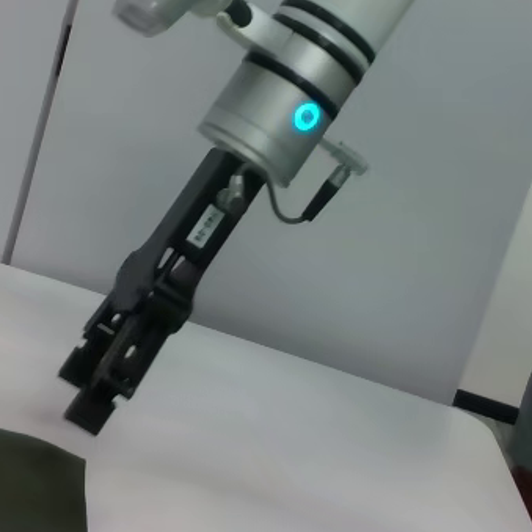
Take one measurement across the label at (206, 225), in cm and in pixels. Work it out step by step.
Real size ≈ 2.1 cm
Endpoints: (193, 245), (217, 209)
Apparent size = √((217 - 193)² + (245 - 209)²) = 43 px
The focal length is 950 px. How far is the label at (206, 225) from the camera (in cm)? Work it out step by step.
Depth = focal length · real size / apparent size = 950 · 2.1 / 43 = 46.4 cm
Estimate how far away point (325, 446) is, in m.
0.622
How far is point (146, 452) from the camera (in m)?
0.542
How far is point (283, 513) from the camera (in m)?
0.522
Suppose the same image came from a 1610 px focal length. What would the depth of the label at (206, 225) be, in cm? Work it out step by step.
Depth = focal length · real size / apparent size = 1610 · 2.1 / 43 = 78.6 cm
